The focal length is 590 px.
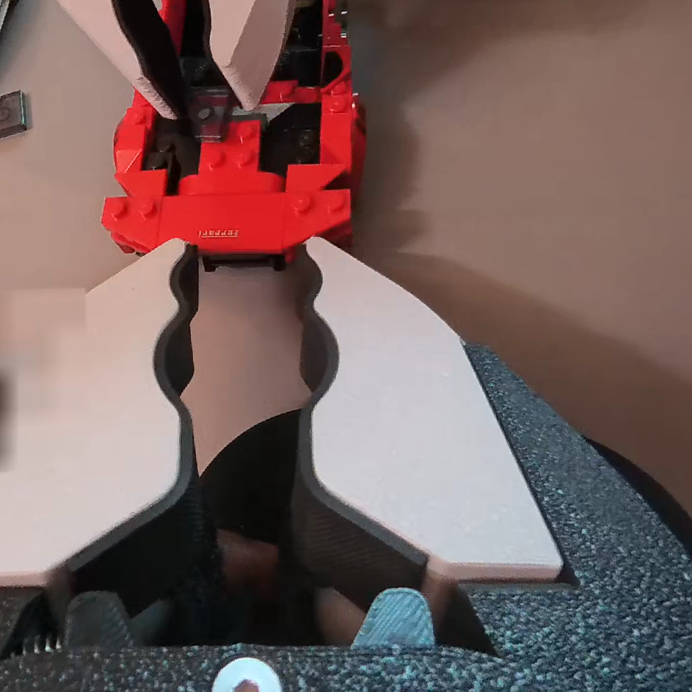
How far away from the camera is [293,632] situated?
14.8 centimetres

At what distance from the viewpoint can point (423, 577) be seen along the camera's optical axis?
2.71 inches

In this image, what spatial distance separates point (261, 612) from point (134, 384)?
0.286ft

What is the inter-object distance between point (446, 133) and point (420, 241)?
37 mm

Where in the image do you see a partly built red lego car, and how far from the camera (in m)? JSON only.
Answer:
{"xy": [230, 207], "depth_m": 0.144}

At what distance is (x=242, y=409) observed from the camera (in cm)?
16.5

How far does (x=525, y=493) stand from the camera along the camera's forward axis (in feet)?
0.255

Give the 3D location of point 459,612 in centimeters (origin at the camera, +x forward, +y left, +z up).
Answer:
(6.8, -1.1, -2.7)

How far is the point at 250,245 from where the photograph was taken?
141mm

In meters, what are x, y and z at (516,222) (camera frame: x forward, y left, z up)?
(0.176, -0.047, 0.037)

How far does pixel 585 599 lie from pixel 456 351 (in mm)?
40

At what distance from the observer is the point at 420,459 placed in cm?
8.0

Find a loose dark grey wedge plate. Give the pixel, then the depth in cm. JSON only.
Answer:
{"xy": [6, 115], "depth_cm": 18.6}

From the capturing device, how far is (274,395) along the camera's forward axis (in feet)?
0.545

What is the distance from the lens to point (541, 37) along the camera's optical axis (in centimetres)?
19.0
